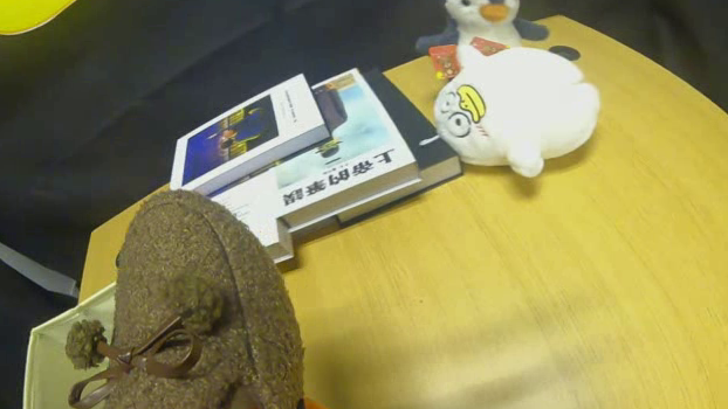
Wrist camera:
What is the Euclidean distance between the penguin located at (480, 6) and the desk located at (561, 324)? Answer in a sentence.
In the real scene, the penguin located at (480, 6) and the desk located at (561, 324) are separated by 0.399 metres, point to point.
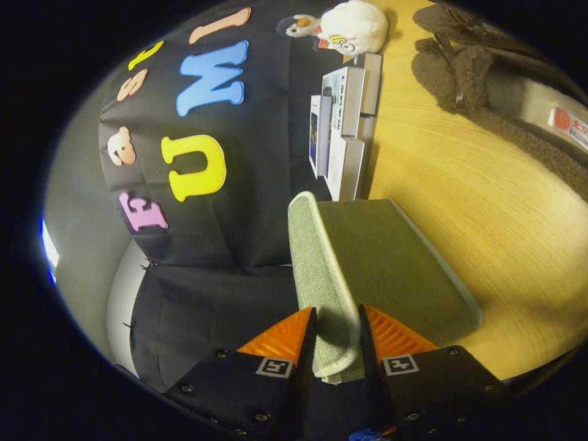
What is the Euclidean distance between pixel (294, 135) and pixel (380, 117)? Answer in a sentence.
In the real scene, pixel (294, 135) and pixel (380, 117) are separated by 0.465 metres, point to point.
